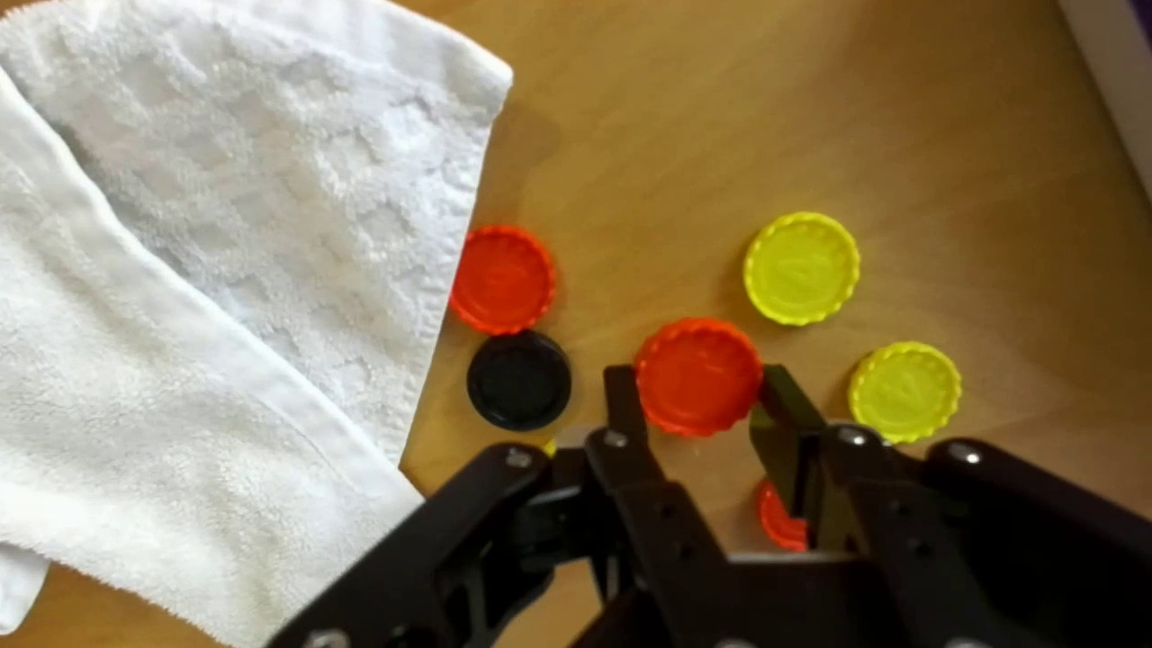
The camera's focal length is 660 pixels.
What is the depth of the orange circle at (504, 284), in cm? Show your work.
True size ~ 3.2 cm
Endpoints: (491, 334), (520, 228)
Apparent size = sqrt((520 - 491)**2 + (334 - 228)**2) = 110 px
Distance = focal length * true size / apparent size = 660 * 3.2 / 110 = 19.2 cm
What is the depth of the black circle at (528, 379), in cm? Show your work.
True size ~ 3.1 cm
Endpoints: (468, 391), (570, 372)
Apparent size = sqrt((570 - 468)**2 + (391 - 372)**2) = 104 px
Distance = focal length * true size / apparent size = 660 * 3.1 / 104 = 19.7 cm
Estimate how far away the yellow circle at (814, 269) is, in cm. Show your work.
True size ~ 3.2 cm
Endpoints: (743, 269), (859, 269)
Apparent size = 859 - 743 = 116 px
Distance = focal length * true size / apparent size = 660 * 3.2 / 116 = 18.2 cm
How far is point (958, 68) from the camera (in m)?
0.170
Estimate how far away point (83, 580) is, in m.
0.235
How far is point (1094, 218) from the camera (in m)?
0.183
